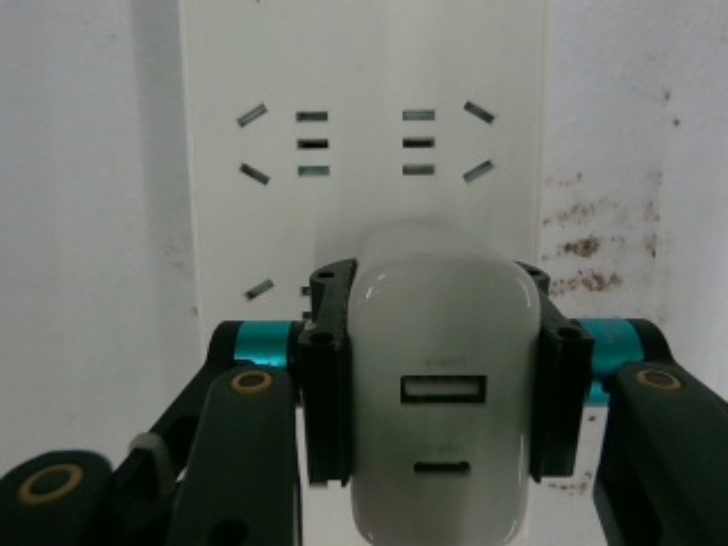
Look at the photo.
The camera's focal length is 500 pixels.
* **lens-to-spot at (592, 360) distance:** 81 millimetres
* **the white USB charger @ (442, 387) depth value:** 78 millimetres
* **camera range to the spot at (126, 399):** 160 millimetres
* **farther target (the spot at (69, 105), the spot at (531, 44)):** The spot at (69, 105)
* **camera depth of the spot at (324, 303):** 85 millimetres
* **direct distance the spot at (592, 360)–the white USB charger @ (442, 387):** 26 millimetres
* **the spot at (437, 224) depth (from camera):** 120 millimetres
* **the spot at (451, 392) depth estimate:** 78 millimetres
